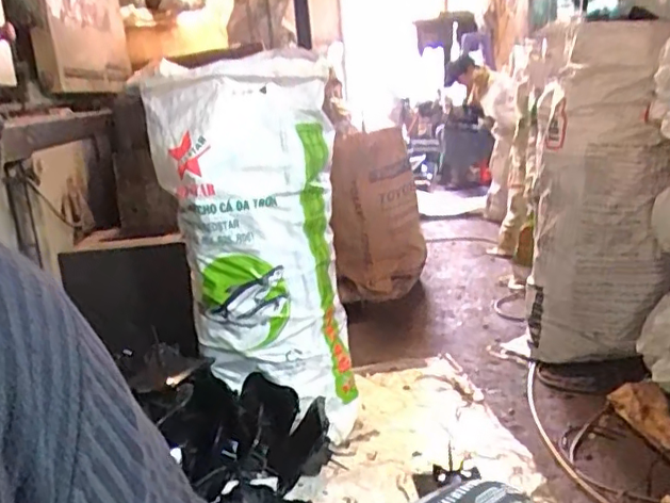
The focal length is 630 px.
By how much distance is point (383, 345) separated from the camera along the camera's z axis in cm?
268.2

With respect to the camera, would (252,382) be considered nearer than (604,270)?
Yes

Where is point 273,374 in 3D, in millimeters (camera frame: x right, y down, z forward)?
(-143, 284, 1467)

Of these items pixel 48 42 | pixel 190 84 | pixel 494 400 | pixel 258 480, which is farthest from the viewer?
pixel 48 42

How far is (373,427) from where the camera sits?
4.971 ft

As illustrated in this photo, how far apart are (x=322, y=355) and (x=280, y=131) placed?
0.53 meters

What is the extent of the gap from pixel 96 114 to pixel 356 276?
46.35 inches

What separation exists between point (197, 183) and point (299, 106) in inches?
11.04

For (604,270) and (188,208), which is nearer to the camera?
(188,208)

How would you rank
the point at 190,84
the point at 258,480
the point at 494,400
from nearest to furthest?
the point at 258,480 → the point at 190,84 → the point at 494,400

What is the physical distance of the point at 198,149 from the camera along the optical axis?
1371 millimetres

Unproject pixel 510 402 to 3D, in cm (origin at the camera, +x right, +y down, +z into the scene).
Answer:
(43.0, 36.9, 155.6)

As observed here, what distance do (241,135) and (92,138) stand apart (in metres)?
0.95

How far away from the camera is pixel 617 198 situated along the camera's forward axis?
160.5 cm

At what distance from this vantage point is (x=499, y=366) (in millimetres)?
1776

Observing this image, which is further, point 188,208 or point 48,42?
point 48,42

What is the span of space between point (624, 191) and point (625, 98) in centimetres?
22.8

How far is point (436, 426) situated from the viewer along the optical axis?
149.1cm

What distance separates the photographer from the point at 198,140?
1.39 m

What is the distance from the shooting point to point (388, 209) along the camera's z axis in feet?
7.88

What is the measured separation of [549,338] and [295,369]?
742 millimetres

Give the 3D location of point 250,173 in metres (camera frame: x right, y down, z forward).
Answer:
(-0.195, -0.182, 1.469)

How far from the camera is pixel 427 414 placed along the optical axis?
155.7 cm
